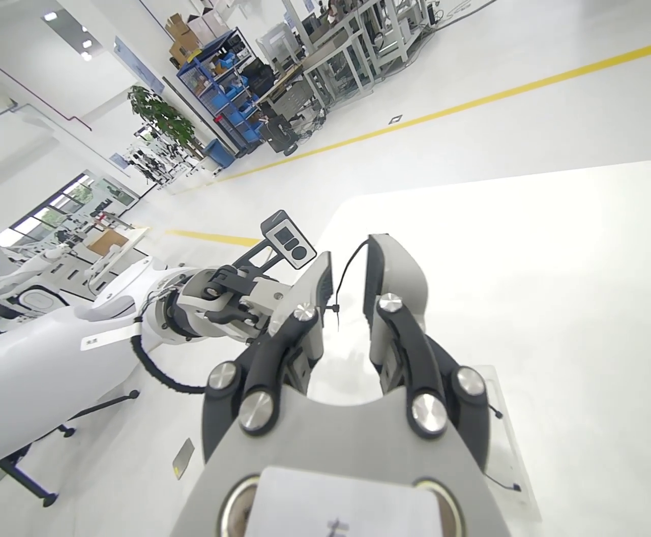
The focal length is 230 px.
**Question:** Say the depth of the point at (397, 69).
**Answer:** Roughly 126.2 in from the viewpoint.

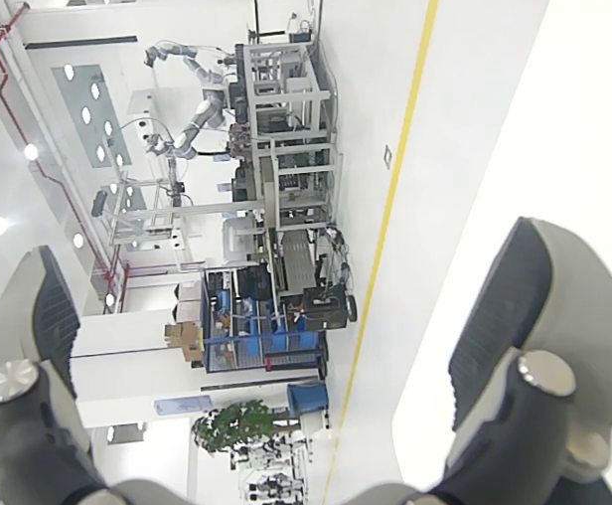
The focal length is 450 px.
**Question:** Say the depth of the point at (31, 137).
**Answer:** Roughly 219.2 in from the viewpoint.

